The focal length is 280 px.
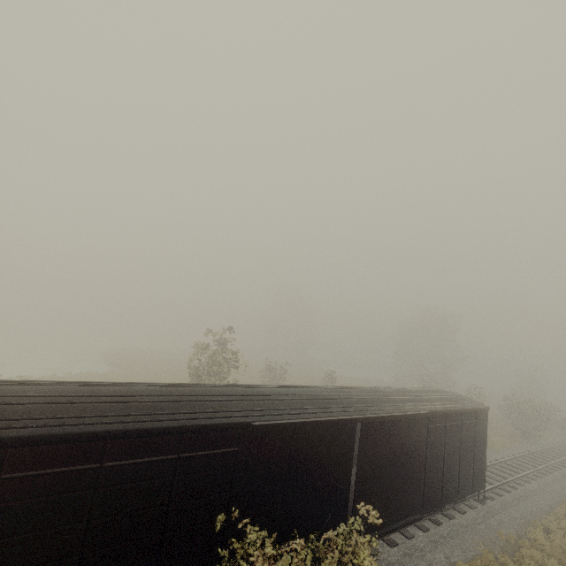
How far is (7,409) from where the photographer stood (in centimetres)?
489

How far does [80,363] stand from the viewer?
111 ft

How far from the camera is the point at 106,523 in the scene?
4.99m

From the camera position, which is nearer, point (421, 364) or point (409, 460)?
point (409, 460)

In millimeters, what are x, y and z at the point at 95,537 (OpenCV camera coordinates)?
(-3238, 4401, 4898)

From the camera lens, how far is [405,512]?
31.9 ft

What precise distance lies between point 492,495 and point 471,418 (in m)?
6.25

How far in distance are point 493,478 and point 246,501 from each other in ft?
60.8

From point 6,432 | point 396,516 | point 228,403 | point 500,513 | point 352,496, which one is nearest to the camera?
point 6,432

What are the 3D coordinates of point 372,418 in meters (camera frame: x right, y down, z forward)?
(2.78, 4.20, 8.75)

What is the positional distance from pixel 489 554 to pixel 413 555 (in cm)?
296

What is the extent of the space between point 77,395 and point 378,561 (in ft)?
34.9

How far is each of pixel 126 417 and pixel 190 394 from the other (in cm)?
174

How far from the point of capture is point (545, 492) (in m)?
16.7

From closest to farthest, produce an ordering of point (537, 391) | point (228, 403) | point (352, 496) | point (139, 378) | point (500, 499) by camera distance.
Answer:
point (228, 403) < point (352, 496) < point (500, 499) < point (139, 378) < point (537, 391)

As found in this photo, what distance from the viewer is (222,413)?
21.7 feet

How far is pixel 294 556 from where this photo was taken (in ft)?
17.5

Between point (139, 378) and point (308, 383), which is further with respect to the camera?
point (308, 383)

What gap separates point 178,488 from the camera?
18.6 feet

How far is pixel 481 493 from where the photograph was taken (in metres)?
14.8

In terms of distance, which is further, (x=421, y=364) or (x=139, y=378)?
(x=421, y=364)

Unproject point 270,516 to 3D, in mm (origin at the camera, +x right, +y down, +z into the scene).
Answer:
(-308, 5624, 6805)
